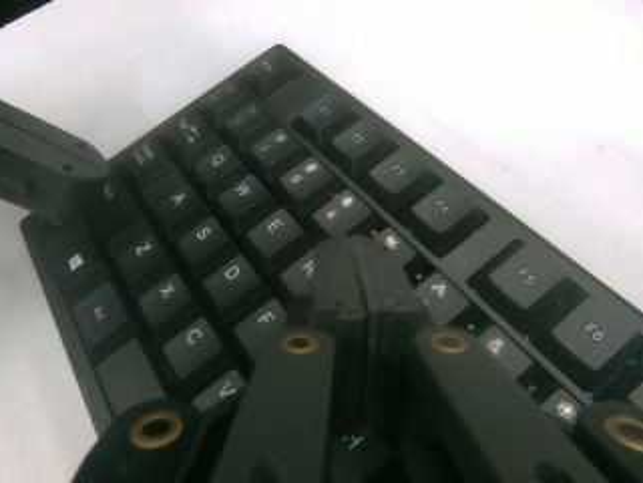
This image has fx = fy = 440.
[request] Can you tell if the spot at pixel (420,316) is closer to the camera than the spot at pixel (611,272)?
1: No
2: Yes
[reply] 2: Yes
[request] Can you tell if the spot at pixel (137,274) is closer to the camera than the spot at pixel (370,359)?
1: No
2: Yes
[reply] 1: No
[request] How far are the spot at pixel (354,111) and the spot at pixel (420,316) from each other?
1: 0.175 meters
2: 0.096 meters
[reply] 2: 0.096 meters
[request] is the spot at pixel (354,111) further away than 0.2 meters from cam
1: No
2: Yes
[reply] 1: No
